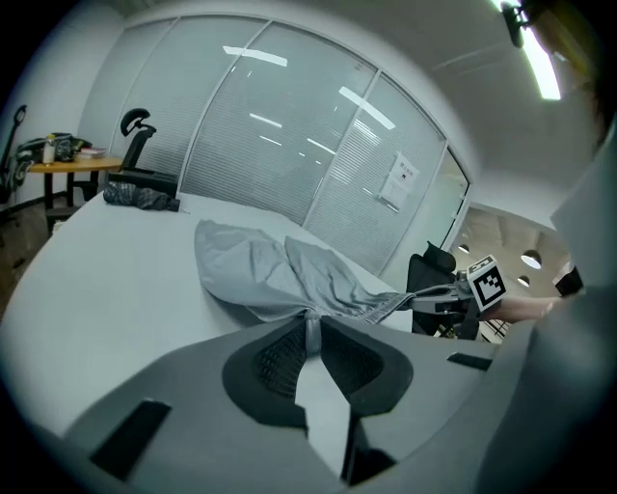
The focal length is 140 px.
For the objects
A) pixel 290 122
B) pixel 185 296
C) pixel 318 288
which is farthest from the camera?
pixel 290 122

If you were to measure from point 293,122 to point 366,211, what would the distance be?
97.0cm

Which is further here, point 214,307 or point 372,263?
point 372,263

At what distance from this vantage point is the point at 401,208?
1341 millimetres

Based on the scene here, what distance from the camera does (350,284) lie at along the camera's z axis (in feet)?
1.441

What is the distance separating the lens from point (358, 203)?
1.234 m

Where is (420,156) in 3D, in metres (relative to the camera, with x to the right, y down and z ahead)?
(1.149, -0.924, 1.143)

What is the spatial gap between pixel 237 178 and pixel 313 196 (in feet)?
1.987

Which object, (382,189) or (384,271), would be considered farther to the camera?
(384,271)

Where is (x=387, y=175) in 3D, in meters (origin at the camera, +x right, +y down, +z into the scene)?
(0.717, -0.657, 1.172)

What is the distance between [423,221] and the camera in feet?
4.877

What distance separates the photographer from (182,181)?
2.872ft

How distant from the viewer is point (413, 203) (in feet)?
4.397

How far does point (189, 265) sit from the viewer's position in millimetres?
230

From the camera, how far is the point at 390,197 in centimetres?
126.7

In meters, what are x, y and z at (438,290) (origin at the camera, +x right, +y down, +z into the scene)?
(0.280, 0.097, 0.248)

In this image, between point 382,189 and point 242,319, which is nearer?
point 242,319

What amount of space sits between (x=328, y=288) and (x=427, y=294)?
0.772 ft

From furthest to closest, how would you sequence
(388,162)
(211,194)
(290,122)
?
(388,162)
(211,194)
(290,122)

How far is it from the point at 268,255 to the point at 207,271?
0.479ft

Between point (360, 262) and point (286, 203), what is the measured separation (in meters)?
0.970

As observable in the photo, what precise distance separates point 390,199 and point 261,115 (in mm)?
1323

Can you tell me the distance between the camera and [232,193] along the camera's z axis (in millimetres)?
1007
